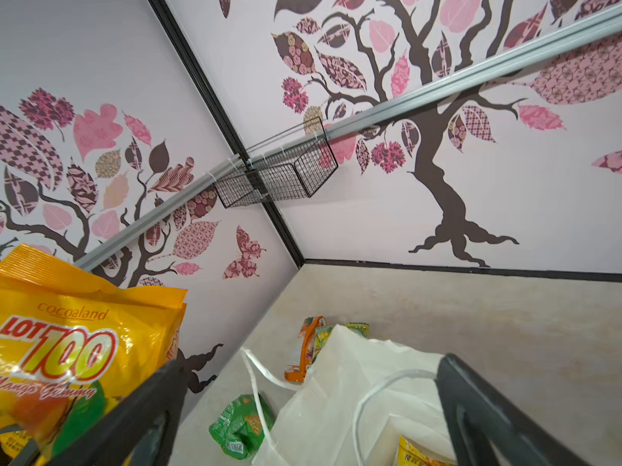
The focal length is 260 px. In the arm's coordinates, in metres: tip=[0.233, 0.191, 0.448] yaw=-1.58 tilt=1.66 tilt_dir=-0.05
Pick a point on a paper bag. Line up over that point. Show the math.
Paper bag: pixel (395, 418)
Where the gripper would land: below the picture
Error right in the picture ≈ -0.020 m
Error up in the picture ≈ 0.195 m
Picture right, in the arm's axes = (cos(yaw), sin(yaw)) = (cos(-1.58), sin(-1.58)) = (-0.009, -1.000)
Picture up, in the arm's axes = (-sin(yaw), cos(yaw)) = (1.000, -0.009)
Move = error right * picture right + error up * picture up = -0.020 * (-0.009, -1.000) + 0.195 * (1.000, -0.009) = (0.195, 0.018) m
Target = tip + move = (0.233, 0.191) + (0.195, 0.018) = (0.428, 0.209) m
Length of the move = sqrt(0.195^2 + 0.018^2) = 0.196 m
Lined up to begin with (within 0.02 m)? 0.196 >= 0.02, so no
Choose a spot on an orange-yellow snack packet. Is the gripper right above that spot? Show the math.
Orange-yellow snack packet: pixel (58, 342)
Where the gripper would land: below the picture
Error right in the picture ≈ -0.169 m
Error up in the picture ≈ 0.062 m
Picture right, in the arm's axes = (cos(yaw), sin(yaw)) = (cos(-1.58), sin(-1.58)) = (-0.009, -1.000)
Picture up, in the arm's axes = (-sin(yaw), cos(yaw)) = (1.000, -0.009)
Move = error right * picture right + error up * picture up = -0.169 * (-0.009, -1.000) + 0.062 * (1.000, -0.009) = (0.064, 0.168) m
Target = tip + move = (0.233, 0.191) + (0.064, 0.168) = (0.297, 0.359) m
Length of the move = sqrt(0.064^2 + 0.168^2) = 0.180 m
Lined up (within 0.02 m)? 0.180 >= 0.02, so no
